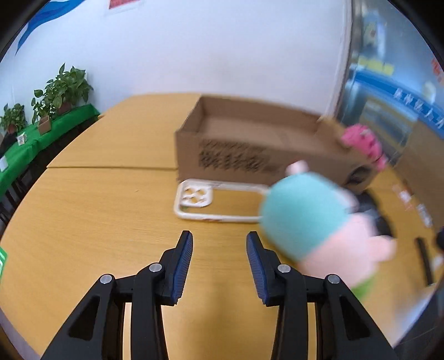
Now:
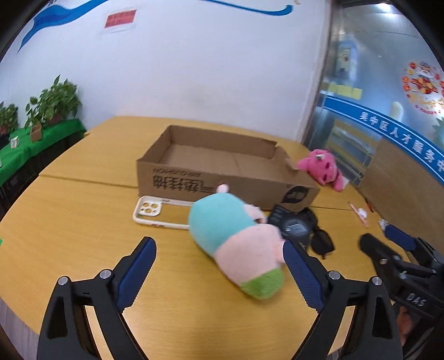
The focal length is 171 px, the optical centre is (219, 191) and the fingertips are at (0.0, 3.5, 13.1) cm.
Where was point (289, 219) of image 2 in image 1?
[361, 204]
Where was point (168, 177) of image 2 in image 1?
[222, 153]
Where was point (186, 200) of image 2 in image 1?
[243, 182]
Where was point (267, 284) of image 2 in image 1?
[365, 290]
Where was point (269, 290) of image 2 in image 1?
[366, 298]
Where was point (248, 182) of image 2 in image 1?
[312, 159]
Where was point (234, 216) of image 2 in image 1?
[329, 205]
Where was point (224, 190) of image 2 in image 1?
[301, 169]
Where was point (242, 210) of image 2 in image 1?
[333, 197]
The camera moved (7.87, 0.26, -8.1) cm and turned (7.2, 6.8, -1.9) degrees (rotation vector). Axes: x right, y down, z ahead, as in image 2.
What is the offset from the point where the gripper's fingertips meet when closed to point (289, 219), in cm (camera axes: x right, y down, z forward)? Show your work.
Match in image 1: (361, 204)
Lens distortion: too large to triangulate
Depth ≈ 33.1 cm
Right of the camera ≈ 14.4 cm
Down from the camera ≈ 5.9 cm
Offset = (right, down, depth) - fingertips = (14.4, 5.9, 33.1) - (0.0, 3.5, 13.1) = (14.4, 2.4, 20.0) cm
Would closing now pinch that exact spot? no
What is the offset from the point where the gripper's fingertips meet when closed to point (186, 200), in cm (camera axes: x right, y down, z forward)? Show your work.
Match in image 1: (243, 182)
Lens distortion: small
Without the rotation = (243, 182) rotated by (-7.2, -6.8, 1.9) degrees = (222, 204)
Parallax in x = 222 - 186 = 36 px
Pixels from centre = 222 - 219 = 3 px
Depth = (focal length · move right - pixels from centre · move ahead) / parallax = (171 · 7.87 - 3 · (-8.1)) / 36 = (1345.77 - (-24.3)) / 36 = 1370.07 / 36 = 38.1 cm
Right of the camera ≈ -7.6 cm
Down from the camera ≈ 2.1 cm
Offset = (right, down, depth) - fingertips = (-7.6, 2.1, 38.1) - (0.0, 3.5, 13.1) = (-7.6, -1.4, 25.0) cm
Would closing now pinch that exact spot? no
